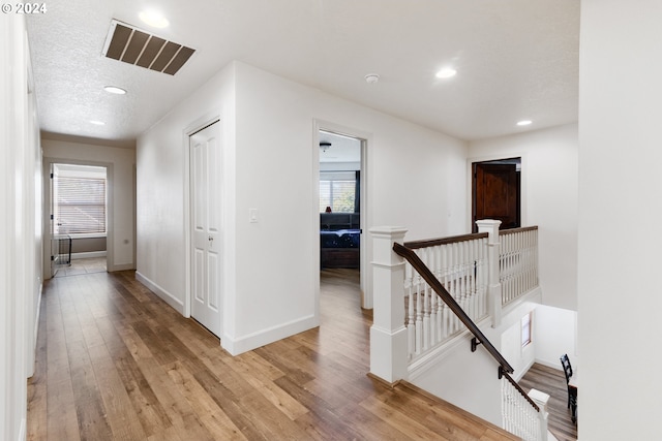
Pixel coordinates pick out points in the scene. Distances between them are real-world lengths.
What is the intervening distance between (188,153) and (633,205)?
144 inches

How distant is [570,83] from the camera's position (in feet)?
9.88

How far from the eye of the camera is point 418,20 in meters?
1.99

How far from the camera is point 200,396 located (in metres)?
1.95

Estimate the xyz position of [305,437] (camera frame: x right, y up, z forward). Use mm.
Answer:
(-132, -1133, 1583)

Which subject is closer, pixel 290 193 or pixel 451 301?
pixel 451 301

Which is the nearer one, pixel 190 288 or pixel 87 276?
pixel 190 288

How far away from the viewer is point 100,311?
3.62 m

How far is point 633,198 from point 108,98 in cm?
454

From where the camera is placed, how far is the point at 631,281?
1.46m

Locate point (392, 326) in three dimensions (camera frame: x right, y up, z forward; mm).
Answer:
(419, -725, 2064)

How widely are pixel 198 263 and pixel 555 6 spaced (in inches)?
143

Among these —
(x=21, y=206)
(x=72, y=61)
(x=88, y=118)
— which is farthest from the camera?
(x=88, y=118)

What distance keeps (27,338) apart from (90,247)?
322 inches

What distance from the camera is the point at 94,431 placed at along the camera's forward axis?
165 cm

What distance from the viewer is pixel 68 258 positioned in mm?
7574

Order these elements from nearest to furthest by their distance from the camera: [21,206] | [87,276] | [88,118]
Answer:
[21,206], [88,118], [87,276]

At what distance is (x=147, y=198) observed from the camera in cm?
475

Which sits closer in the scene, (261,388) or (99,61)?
(261,388)

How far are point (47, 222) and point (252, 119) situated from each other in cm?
560

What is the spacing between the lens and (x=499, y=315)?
3.45m

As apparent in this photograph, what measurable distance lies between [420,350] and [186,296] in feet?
8.32

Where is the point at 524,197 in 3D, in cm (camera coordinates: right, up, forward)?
(315, 37, 494)
